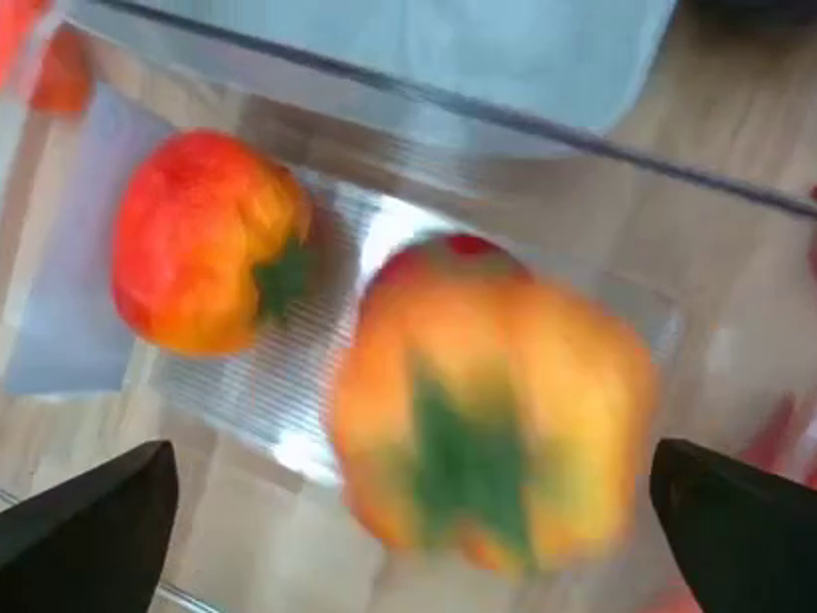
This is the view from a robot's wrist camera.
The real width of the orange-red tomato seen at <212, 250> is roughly 0.066 m.
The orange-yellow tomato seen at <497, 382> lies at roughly 0.141 m from the camera.
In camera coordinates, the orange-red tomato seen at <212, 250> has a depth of 0.210 m.
